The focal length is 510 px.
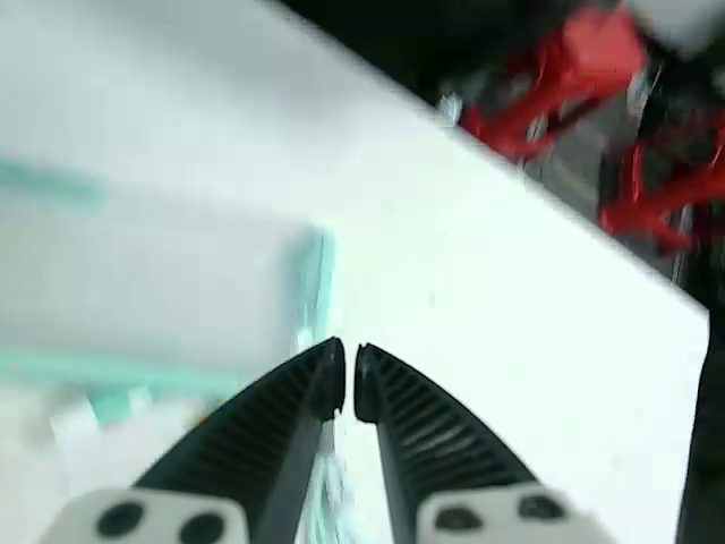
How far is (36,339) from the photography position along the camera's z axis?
0.297 metres

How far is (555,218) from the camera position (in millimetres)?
522

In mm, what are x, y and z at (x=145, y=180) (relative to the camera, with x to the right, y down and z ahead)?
(-155, -62, 348)

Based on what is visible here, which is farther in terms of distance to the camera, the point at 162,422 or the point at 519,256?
the point at 519,256

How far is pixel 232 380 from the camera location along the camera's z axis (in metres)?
0.341

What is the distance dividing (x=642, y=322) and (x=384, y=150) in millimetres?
338

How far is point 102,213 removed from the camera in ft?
1.084

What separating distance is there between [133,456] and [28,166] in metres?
0.190

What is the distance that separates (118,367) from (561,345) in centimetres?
37.6

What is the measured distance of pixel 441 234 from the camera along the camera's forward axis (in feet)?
1.477

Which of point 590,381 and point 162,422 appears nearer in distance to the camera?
point 162,422

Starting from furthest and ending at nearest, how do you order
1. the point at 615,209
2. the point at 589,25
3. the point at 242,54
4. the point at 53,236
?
the point at 615,209, the point at 589,25, the point at 242,54, the point at 53,236

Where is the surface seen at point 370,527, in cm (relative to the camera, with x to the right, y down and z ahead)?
(-0.2, 18.0, 36.1)

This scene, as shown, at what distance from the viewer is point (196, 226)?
355 mm

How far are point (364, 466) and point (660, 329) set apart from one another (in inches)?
15.14

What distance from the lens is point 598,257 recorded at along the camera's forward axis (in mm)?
537

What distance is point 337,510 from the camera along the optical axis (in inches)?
13.88

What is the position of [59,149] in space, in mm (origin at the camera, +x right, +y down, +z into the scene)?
(-201, -79, 329)

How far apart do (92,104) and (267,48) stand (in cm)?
14.5

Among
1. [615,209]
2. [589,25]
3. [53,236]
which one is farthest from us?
[615,209]

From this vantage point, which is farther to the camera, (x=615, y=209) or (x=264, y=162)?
(x=615, y=209)

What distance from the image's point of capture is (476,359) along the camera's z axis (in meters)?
0.436

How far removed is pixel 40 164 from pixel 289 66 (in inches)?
7.93
